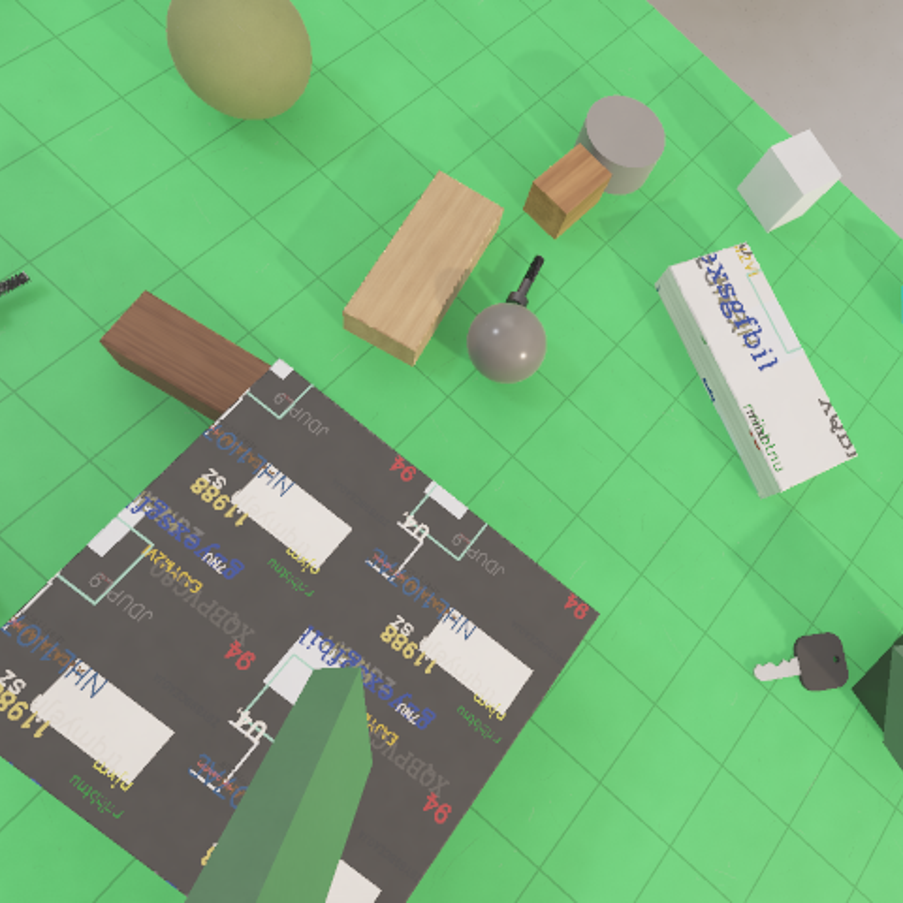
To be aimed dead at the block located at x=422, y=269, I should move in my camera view up.
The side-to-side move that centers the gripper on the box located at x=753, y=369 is 10.1 cm right.
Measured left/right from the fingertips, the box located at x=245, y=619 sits 11.3 cm left.
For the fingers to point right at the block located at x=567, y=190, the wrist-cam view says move up.
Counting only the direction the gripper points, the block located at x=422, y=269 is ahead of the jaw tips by 27.0 cm.
